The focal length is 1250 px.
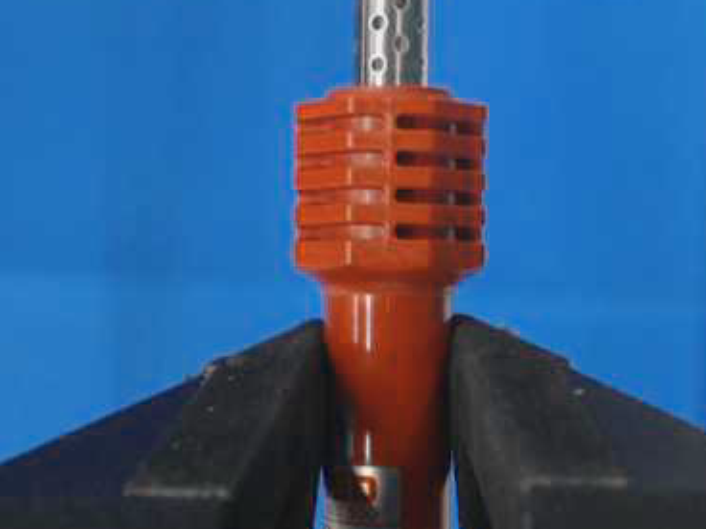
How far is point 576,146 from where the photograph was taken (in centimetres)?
29.0

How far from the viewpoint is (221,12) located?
11.05 inches

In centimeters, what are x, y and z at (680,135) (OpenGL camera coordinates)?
(7.7, 3.0, -29.1)

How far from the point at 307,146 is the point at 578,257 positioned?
149mm

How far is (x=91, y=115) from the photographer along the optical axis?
0.915 ft

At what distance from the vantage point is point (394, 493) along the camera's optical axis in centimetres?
14.7

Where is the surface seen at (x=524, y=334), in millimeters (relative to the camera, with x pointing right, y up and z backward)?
(40, -16, -290)

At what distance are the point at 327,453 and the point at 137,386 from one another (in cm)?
13.7

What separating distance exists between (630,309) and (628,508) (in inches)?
8.57

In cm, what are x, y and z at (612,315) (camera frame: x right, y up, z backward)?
(6.1, -1.2, -29.2)

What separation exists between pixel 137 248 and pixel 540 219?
0.304ft

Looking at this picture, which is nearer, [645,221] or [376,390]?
[376,390]

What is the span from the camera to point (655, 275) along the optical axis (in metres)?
0.292

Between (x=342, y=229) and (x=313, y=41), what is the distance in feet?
0.466

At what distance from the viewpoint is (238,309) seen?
282mm

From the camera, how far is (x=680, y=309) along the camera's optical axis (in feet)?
0.960

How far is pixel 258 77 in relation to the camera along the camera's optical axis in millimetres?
282

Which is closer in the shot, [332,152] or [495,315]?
[332,152]

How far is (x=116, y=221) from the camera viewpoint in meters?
0.280

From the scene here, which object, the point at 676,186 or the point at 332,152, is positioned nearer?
the point at 332,152

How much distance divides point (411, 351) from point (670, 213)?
160 millimetres
